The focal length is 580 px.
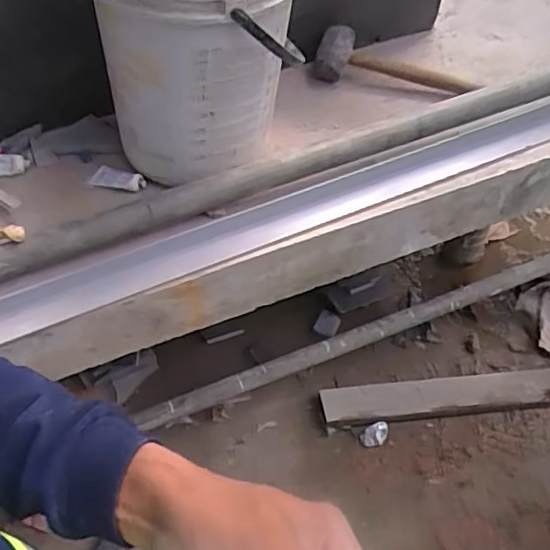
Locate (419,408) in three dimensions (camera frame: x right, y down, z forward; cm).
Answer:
(38.2, 35.8, 155.0)

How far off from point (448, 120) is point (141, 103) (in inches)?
20.26

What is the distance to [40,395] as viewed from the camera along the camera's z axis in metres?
0.34

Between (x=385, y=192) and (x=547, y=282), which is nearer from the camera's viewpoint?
(x=385, y=192)

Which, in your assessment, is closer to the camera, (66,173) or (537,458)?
(66,173)

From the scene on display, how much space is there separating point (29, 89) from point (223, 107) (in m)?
0.42

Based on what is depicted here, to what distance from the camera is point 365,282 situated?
69.89 inches

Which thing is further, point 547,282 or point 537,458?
point 547,282

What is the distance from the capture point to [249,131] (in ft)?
3.07

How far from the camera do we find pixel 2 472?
1.047 feet

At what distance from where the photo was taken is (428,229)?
1030 millimetres

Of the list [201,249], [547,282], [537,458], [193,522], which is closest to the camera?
[193,522]

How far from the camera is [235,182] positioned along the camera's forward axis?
0.93m

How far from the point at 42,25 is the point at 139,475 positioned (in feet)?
2.83

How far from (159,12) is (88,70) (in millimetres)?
324

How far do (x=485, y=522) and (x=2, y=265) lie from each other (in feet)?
4.03

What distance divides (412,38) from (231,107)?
1.889ft

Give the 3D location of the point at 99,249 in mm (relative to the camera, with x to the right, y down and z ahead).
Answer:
(-268, -38, 877)

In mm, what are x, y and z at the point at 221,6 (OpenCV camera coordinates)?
(-68, -327, 733)

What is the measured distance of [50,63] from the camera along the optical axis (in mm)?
1001

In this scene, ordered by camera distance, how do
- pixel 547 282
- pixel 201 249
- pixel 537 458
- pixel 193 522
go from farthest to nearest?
pixel 547 282 → pixel 537 458 → pixel 201 249 → pixel 193 522

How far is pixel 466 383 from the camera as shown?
1594mm

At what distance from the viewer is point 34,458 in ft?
1.02
